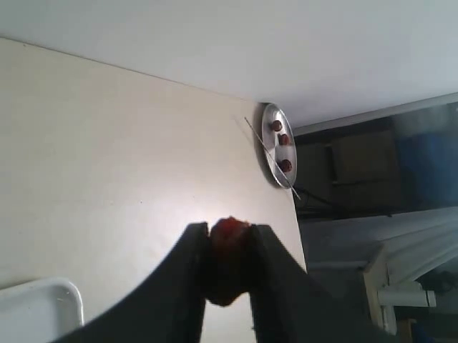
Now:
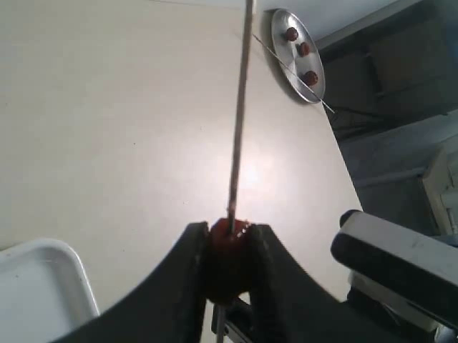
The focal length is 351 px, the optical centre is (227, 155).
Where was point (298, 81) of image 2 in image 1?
[276, 166]
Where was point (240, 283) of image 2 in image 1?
on the gripper
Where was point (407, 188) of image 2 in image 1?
[348, 278]
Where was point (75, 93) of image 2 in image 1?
[106, 152]
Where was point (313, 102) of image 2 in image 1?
[285, 187]
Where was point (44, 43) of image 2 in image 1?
[93, 107]
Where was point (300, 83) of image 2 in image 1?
[277, 168]
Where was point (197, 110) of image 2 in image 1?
[194, 180]
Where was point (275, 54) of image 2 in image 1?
[261, 140]
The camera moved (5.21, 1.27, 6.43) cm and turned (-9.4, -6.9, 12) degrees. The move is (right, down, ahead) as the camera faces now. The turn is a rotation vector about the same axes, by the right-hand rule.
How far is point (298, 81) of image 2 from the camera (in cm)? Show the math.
Same point in image 1: (276, 166)
Lens distortion: small
With the camera's turn undone = (276, 166) rotated by (9.4, 6.9, -12) degrees = (316, 93)
Parallax in x = 316 - 298 = 18 px
Pixels from centre = 316 - 227 = 89 px
Depth = (focal length · move right - pixels from centre · move ahead) / parallax = (351 · 5.21 - 89 · 6.43) / 18 = (1828.71 - 572.27) / 18 = 1256.44 / 18 = 69.8 cm
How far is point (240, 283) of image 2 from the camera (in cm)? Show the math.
Same point in image 1: it moves with the camera, so can't triangulate
Estimated depth ≈ 10.7 cm
